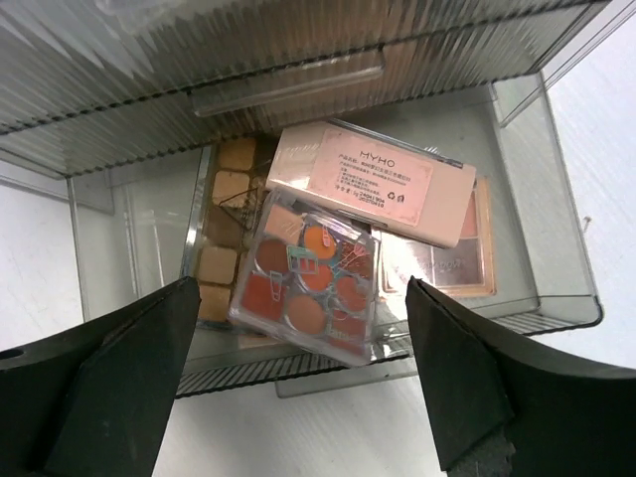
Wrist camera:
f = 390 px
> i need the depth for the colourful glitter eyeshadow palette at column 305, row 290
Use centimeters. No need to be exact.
19 cm
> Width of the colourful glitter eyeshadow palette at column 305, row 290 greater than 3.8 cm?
Yes
